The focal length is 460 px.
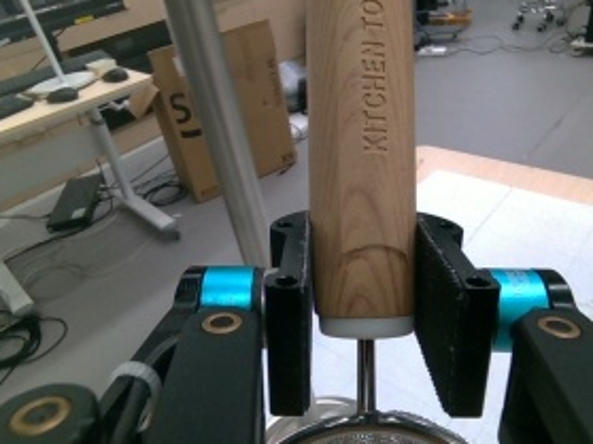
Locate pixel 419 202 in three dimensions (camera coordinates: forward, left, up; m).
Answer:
(0.694, -0.188, 0.029)

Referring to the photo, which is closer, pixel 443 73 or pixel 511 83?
pixel 511 83

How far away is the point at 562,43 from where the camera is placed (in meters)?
3.08

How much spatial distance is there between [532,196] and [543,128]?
174.8cm

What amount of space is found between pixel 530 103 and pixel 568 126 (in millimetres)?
326

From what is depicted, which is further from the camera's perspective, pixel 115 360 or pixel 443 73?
pixel 443 73

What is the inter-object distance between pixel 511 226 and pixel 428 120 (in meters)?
1.93

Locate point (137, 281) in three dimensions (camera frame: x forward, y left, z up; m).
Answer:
(1.678, 0.573, -0.215)

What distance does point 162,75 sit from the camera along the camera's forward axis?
175.0 centimetres

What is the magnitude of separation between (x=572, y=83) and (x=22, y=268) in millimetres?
2882

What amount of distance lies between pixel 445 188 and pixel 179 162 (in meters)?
1.52

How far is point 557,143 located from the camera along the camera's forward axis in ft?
6.60

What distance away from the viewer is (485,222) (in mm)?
629

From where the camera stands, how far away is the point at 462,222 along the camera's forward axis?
25.08 inches

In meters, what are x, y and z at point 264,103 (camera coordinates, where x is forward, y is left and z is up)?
(2.019, 0.136, 0.518)

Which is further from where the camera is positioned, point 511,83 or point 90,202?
point 511,83

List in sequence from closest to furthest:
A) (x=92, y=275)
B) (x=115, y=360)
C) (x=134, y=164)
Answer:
(x=115, y=360) → (x=92, y=275) → (x=134, y=164)

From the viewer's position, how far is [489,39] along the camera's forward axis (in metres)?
3.41

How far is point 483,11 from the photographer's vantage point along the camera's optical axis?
13.363ft

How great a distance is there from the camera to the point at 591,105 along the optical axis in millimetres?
2271

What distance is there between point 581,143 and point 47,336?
2.23 m

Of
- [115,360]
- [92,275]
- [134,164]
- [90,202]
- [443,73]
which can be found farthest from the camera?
[443,73]

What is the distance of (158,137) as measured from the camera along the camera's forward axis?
274.4cm
